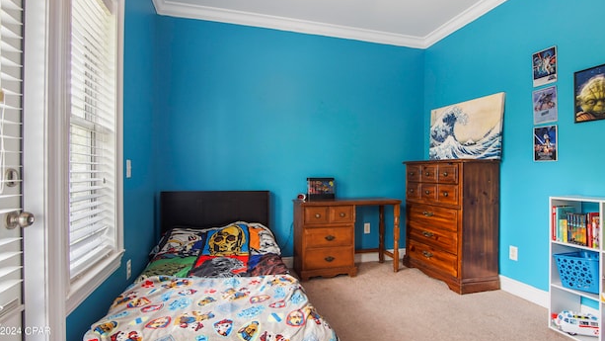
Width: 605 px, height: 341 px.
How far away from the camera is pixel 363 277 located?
290 centimetres

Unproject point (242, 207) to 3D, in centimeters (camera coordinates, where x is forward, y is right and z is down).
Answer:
(300, -64, 39)

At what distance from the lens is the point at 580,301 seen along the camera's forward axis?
1993 millimetres

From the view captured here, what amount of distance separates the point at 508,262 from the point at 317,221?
1818mm

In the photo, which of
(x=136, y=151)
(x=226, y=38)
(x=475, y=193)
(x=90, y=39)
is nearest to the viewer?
(x=90, y=39)

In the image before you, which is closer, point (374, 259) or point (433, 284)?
point (433, 284)

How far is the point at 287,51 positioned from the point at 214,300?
2.66 m

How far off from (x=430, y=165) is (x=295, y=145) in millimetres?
1472

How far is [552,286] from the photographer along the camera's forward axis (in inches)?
77.3

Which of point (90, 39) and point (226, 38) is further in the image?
point (226, 38)

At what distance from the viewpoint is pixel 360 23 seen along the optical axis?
3.22 meters

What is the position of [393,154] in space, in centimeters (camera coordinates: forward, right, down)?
(353, 116, -20)

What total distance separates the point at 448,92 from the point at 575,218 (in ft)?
6.10

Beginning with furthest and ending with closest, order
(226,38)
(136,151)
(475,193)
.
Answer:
(226,38) > (475,193) > (136,151)

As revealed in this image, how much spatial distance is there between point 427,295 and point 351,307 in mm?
759

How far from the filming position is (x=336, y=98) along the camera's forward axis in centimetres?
334

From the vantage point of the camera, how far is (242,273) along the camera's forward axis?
2.06m

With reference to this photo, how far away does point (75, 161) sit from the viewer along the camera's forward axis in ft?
4.41

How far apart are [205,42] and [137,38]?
0.93 meters

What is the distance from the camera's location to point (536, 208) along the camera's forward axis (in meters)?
2.34

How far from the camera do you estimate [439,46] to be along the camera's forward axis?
11.2 ft

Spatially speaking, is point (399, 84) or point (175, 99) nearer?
point (175, 99)

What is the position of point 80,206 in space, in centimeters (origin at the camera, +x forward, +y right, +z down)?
(141, -111, 18)
